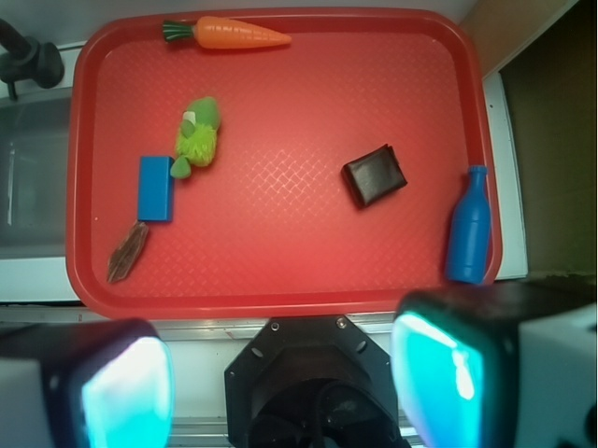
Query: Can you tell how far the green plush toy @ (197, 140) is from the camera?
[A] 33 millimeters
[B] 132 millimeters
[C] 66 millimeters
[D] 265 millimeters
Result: [D]
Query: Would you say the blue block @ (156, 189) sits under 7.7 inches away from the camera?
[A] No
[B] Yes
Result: [A]
